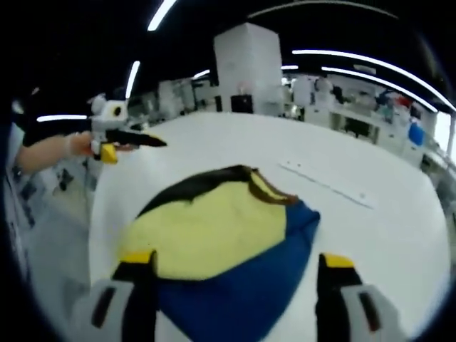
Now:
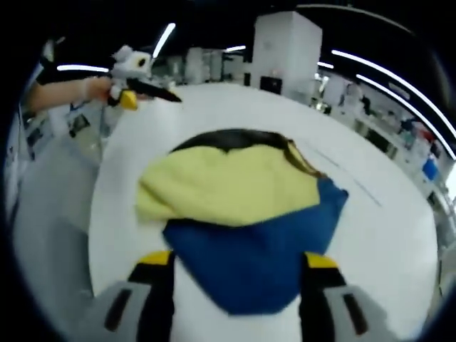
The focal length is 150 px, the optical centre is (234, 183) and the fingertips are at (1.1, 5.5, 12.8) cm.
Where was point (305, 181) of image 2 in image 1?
[272, 212]
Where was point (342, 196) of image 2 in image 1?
[312, 222]
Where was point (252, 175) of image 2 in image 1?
[215, 222]
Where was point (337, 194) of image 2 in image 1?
[306, 220]
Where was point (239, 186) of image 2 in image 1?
[202, 237]
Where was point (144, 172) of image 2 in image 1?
[123, 234]
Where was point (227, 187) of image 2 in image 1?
[190, 242]
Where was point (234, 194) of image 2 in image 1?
[198, 246]
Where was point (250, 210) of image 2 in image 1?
[215, 261]
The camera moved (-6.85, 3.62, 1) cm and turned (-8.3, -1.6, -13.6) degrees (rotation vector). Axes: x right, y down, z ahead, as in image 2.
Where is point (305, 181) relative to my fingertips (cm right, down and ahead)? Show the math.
In image 1: (272, 212)
Lens distortion: too large to triangulate
Depth ≈ 26.9 cm
Right of the camera ≈ 13.8 cm
Down from the camera ≈ -0.5 cm
From the fingertips = (right, down, depth) − fingertips = (13.8, -0.5, 26.9) − (1.1, 5.5, 12.8) = (12.7, -6.0, 14.1) cm
Between the fingers? no
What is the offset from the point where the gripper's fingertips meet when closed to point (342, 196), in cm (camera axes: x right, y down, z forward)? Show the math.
In image 1: (312, 222)
Lens distortion: too large to triangulate
Depth ≈ 20.9 cm
Right of the camera ≈ 18.5 cm
Down from the camera ≈ 2.2 cm
From the fingertips = (right, down, depth) − fingertips = (18.5, 2.2, 20.9) − (1.1, 5.5, 12.8) = (17.4, -3.3, 8.1) cm
Between the fingers? no
